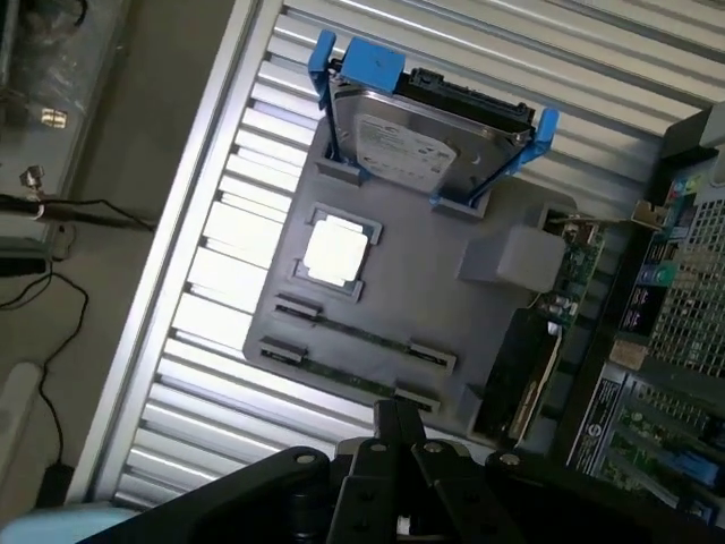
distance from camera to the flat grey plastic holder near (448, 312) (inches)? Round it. Approximately 14 in.
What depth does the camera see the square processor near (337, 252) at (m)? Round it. Approximately 0.34 m.
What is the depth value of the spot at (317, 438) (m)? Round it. Approximately 0.37 m.
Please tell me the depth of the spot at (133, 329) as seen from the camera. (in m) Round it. Approximately 0.36 m.
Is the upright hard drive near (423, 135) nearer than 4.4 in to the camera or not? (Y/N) N.
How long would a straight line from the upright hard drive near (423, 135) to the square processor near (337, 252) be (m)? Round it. Approximately 0.13 m.
